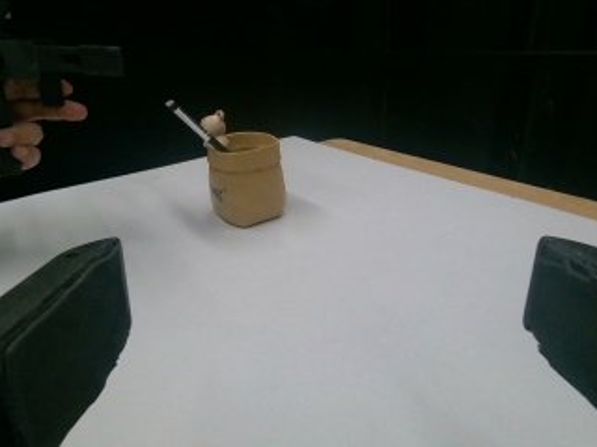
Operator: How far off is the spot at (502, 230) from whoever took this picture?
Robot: Looks like 36.9 centimeters.
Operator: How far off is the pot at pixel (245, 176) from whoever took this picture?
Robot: Looks like 37.7 centimeters.
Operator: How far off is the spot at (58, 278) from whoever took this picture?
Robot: Looks like 6.7 centimeters.
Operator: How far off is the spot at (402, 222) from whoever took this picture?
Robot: Looks like 39.2 centimeters.
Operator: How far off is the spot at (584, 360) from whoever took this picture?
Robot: Looks like 7.2 centimeters.
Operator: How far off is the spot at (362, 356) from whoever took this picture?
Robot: Looks like 23.7 centimeters.
